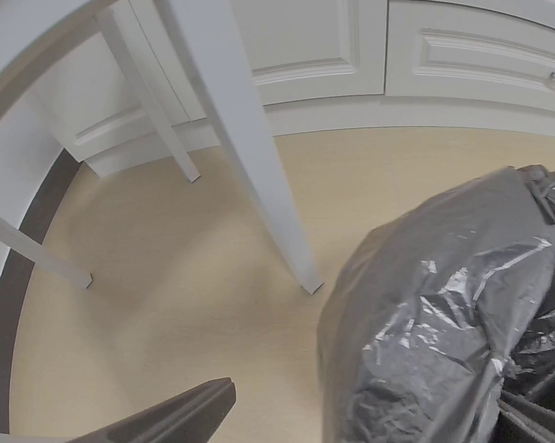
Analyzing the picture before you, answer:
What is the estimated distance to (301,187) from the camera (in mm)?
463

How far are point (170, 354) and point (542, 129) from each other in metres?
0.909

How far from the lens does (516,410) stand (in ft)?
0.124

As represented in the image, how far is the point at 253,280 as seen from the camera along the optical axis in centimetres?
38.0

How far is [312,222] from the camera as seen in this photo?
0.411m

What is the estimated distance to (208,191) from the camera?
20.71 inches

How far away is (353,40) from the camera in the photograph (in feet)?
1.199

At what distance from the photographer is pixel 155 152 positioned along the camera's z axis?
64.1cm

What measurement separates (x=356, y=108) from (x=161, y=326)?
0.537 metres

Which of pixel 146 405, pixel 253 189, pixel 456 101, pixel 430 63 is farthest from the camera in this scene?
pixel 456 101

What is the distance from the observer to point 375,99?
1.490 feet

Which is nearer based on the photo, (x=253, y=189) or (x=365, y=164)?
(x=253, y=189)

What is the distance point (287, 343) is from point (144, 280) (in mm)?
300

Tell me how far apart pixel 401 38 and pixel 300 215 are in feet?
1.149

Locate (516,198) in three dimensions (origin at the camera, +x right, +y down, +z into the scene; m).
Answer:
(0.095, -0.014, 0.073)

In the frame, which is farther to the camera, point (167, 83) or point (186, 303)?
point (167, 83)

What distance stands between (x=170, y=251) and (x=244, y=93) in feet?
1.314

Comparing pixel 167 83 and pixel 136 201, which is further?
pixel 136 201

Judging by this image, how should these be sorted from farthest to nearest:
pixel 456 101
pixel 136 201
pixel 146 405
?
pixel 136 201 > pixel 456 101 > pixel 146 405

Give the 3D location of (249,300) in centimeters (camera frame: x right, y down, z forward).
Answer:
(-4.4, 11.4, 36.3)

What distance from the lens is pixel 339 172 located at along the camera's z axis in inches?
18.13

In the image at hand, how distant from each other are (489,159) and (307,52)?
1.337ft

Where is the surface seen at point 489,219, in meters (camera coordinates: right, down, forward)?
(0.076, -0.003, 0.070)
